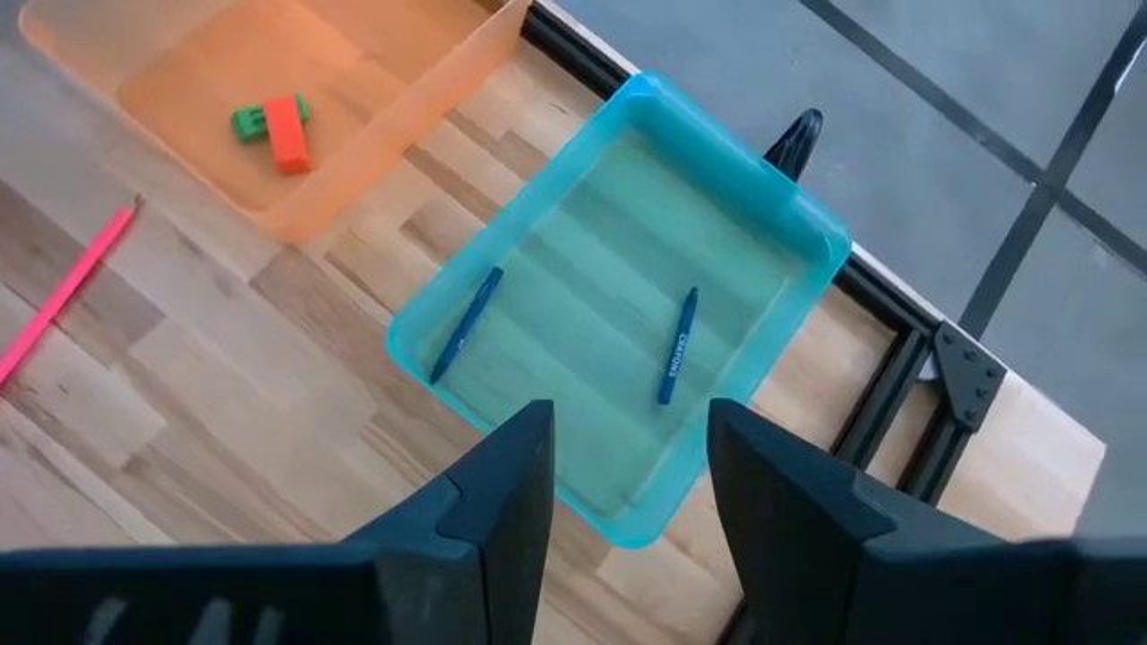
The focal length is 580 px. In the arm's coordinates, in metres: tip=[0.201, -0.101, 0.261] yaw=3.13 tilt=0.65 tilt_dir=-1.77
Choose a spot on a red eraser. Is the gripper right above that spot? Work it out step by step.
Red eraser: at (276, 126)
Where the gripper would land: (541, 469)
Offset right in the picture: about -0.184 m
Offset up in the picture: about 0.221 m
Picture right, in the arm's axes = (cos(yaw), sin(yaw)) = (cos(3.13), sin(3.13)) = (-1.000, 0.012)
Picture up, in the arm's axes = (-sin(yaw), cos(yaw)) = (-0.012, -1.000)
Move = offset right * picture right + offset up * picture up = -0.184 * (-1.000, 0.012) + 0.221 * (-0.012, -1.000) = (0.181, -0.223) m
New position = tip + move = (0.201, -0.101) + (0.181, -0.223) = (0.382, -0.324) m
Length of the move = sqrt(0.181^2 + (-0.223)^2) = 0.287 m
Lined up (within 0.02 m)? 0.287 >= 0.02, so no
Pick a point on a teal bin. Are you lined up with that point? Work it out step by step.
Teal bin: at (620, 343)
Where the gripper would land: (541, 469)
Offset right in the picture: about 0.054 m
Offset up in the picture: about 0.087 m
Picture right, in the arm's axes = (cos(yaw), sin(yaw)) = (cos(3.13), sin(3.13)) = (-1.000, 0.012)
Picture up, in the arm's axes = (-sin(yaw), cos(yaw)) = (-0.012, -1.000)
Move = offset right * picture right + offset up * picture up = 0.054 * (-1.000, 0.012) + 0.087 * (-0.012, -1.000) = (-0.055, -0.086) m
New position = tip + move = (0.201, -0.101) + (-0.055, -0.086) = (0.146, -0.187) m
Length of the move = sqrt((-0.055)^2 + (-0.086)^2) = 0.102 m
Lined up (within 0.02 m)? 0.102 >= 0.02, so no
